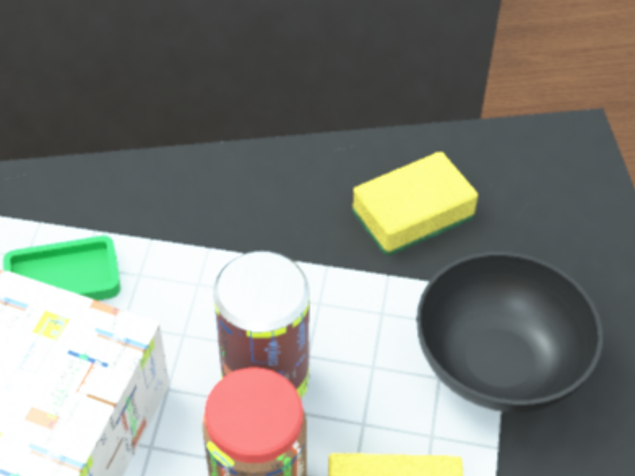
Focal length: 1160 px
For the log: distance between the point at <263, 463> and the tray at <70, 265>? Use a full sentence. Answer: distance from the point at <263, 463> to the tray at <70, 265> is roughly 291 mm
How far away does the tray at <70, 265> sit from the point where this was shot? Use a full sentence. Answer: The tray at <70, 265> has a depth from the camera of 943 mm.
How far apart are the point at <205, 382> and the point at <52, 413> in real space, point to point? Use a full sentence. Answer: A straight line from the point at <205, 382> to the point at <52, 413> would be 148 mm long.
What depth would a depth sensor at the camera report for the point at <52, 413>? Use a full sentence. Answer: Along the camera's viewing axis, the point at <52, 413> is 766 mm out.
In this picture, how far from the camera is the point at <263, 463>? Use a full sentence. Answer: The distance between the camera and the point at <263, 463> comes out to 738 mm.
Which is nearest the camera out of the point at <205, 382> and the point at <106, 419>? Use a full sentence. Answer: Looking at the point at <205, 382> and the point at <106, 419>, the camera sits closer to the point at <106, 419>.
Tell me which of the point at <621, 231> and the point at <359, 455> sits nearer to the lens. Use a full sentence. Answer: In this photo, of the point at <621, 231> and the point at <359, 455>, the one closer to the camera is the point at <359, 455>.
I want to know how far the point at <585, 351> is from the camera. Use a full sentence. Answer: The distance from the camera to the point at <585, 351> is 872 mm.
